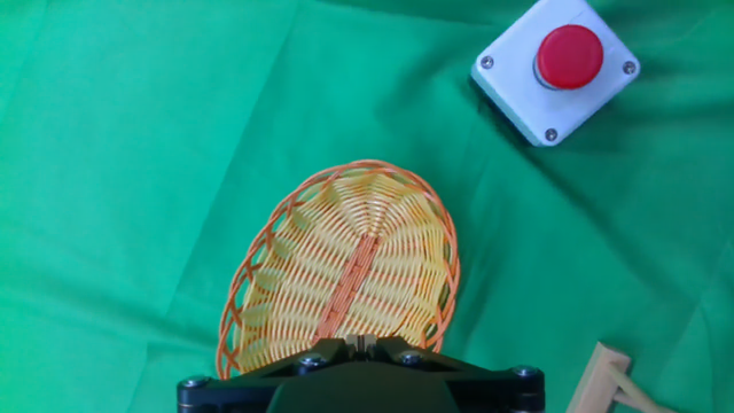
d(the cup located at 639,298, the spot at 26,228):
Not found.
